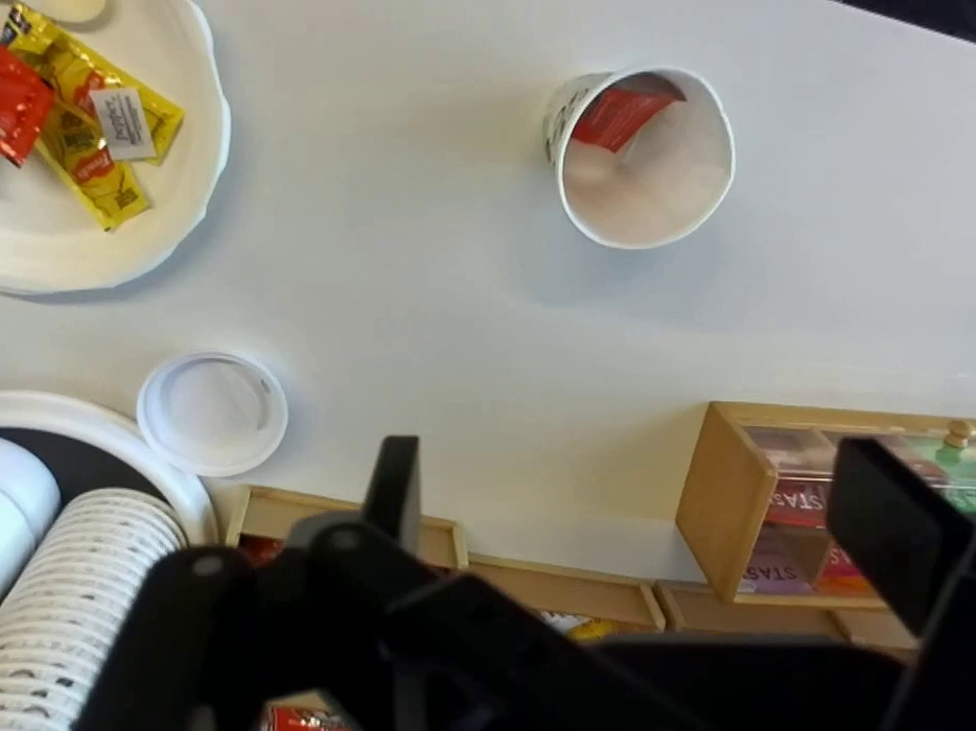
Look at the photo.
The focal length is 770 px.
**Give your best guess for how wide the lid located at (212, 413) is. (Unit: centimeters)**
Around 9.3 cm

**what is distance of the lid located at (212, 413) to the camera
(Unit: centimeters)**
Around 50.7 cm

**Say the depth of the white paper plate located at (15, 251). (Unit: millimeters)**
Around 447 mm

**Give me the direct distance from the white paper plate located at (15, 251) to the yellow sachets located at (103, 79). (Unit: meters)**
Around 0.115 m

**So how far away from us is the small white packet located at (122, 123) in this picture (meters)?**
Around 0.425 m

